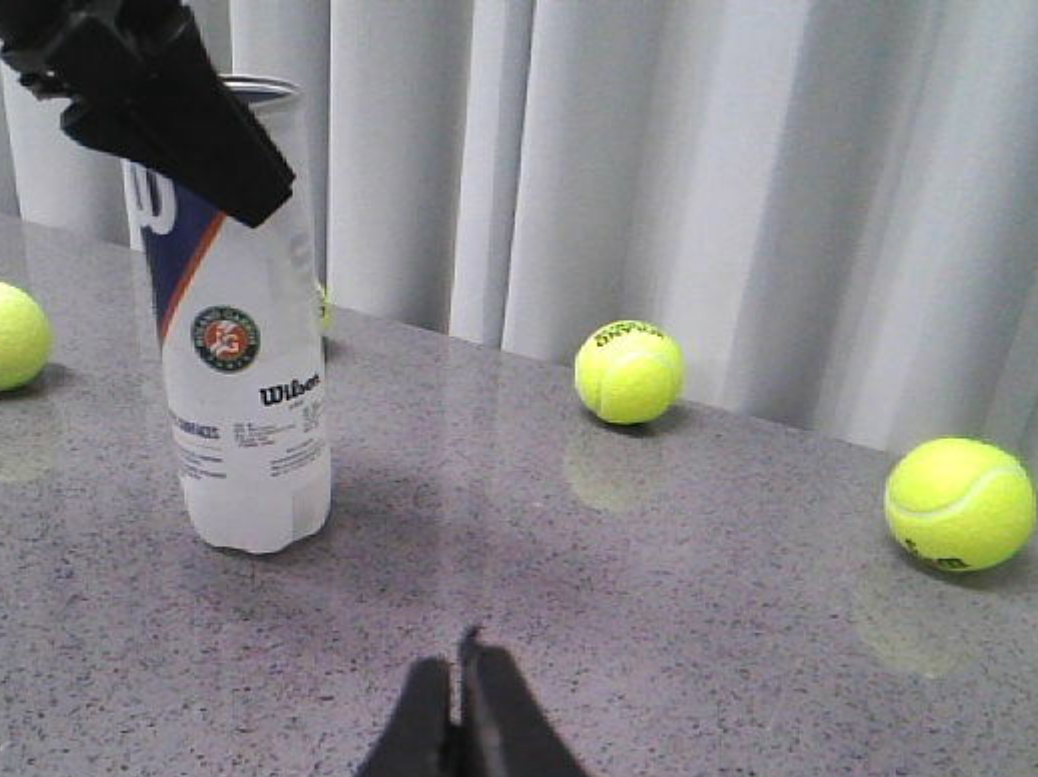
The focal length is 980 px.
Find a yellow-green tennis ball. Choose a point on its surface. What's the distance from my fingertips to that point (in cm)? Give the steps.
Where the fingertips would meet: at (469, 728), depth ≈ 11.7 cm
Yellow-green tennis ball: at (960, 501), depth ≈ 48.0 cm
Forward = object depth - fingertip depth = 48.0 - 11.7 = 36.3 cm
Right of the fingertips ≈ 24.6 cm
Down from the fingertips ≈ -1.1 cm
Straight-line distance = sqrt(forward^2 + right^2 + down^2) = sqrt(36.3^2 + 24.6^2 + (-1.1)^2) = 43.9 cm
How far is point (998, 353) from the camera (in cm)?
60.1
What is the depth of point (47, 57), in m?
0.289
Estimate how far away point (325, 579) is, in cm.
46.3
